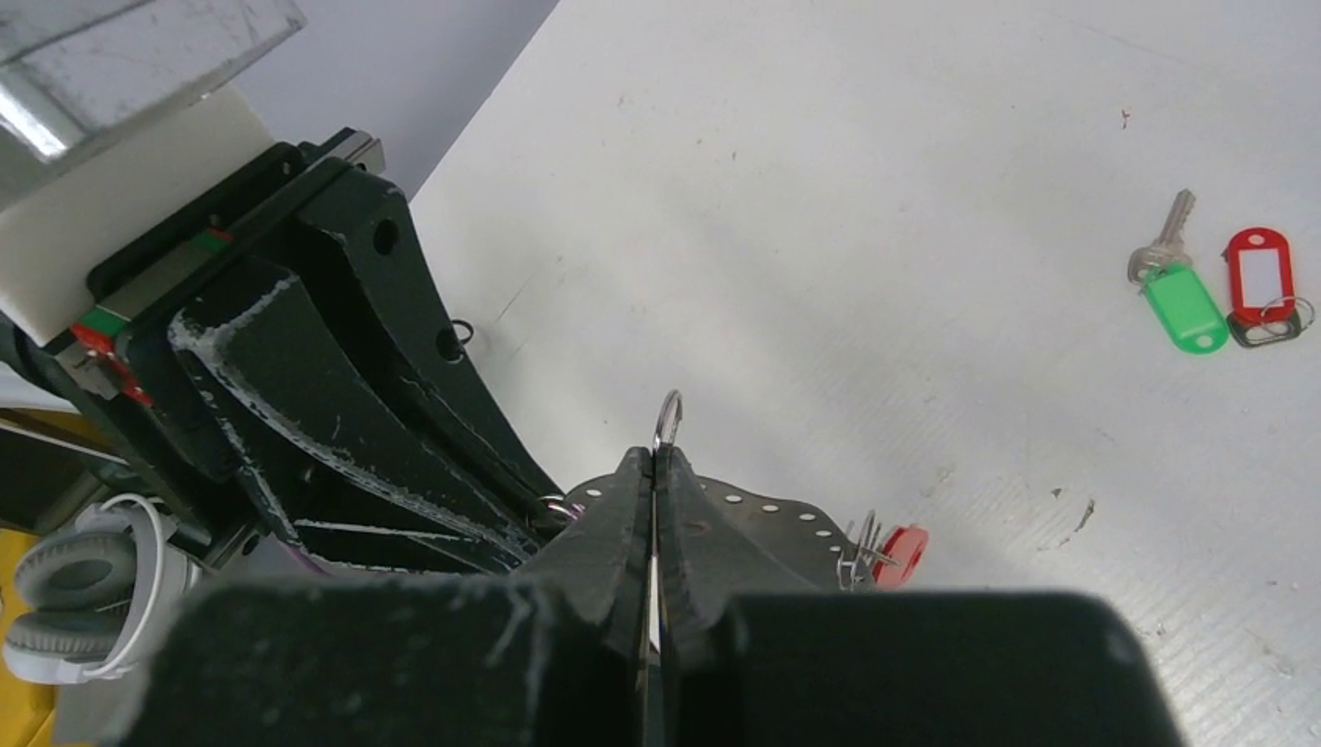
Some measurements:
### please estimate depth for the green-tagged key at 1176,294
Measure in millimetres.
That's 325 millimeters.

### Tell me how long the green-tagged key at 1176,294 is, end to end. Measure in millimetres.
It measures roughly 45 millimeters.

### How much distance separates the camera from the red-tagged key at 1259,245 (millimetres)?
Close to 315 millimeters.

